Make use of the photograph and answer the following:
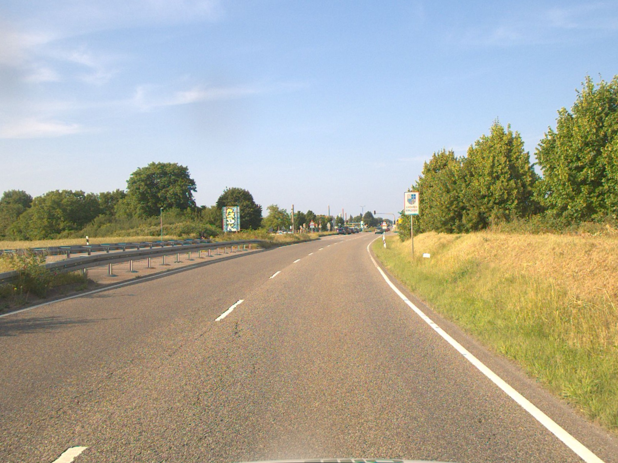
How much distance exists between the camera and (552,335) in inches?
323

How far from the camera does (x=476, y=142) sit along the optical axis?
3481 cm

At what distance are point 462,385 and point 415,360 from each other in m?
1.10

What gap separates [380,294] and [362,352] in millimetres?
6850

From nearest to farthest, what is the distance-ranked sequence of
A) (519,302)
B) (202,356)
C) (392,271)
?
(202,356) → (519,302) → (392,271)

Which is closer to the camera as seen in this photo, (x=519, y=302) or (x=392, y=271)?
(x=519, y=302)

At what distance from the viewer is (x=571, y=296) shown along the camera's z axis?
9.41m

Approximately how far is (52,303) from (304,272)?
10.2 meters

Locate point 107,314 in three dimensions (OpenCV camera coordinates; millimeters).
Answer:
(-3524, 1378, 10979)

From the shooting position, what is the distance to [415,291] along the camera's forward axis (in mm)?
15149

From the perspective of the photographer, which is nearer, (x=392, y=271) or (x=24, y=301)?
(x=24, y=301)

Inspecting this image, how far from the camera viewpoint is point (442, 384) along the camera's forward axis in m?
6.30

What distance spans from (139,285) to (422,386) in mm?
11665

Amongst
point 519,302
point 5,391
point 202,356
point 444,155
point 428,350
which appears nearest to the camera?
point 5,391

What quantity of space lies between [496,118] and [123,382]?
3132cm

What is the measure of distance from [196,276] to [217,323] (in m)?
9.54

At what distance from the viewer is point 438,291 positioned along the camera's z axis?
44.8ft

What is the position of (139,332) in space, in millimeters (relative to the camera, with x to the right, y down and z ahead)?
(-2479, 1401, 9162)

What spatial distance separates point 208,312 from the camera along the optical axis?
1122 cm

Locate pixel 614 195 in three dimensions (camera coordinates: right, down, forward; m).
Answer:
(8.72, -0.98, 17.62)

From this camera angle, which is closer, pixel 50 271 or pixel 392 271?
pixel 50 271

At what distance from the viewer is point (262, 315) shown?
36.2ft

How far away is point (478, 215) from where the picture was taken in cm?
3202
